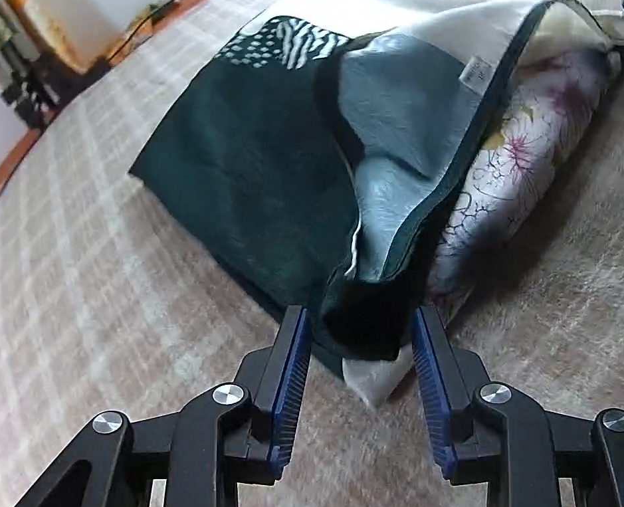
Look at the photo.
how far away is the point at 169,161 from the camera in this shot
about 243 millimetres
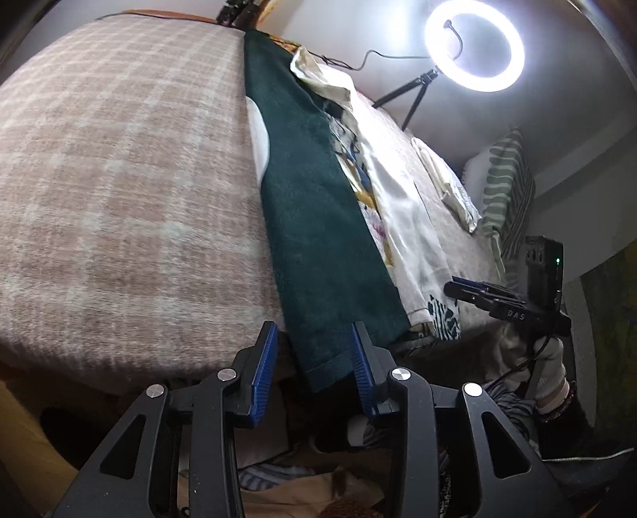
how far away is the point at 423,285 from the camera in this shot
about 232 millimetres
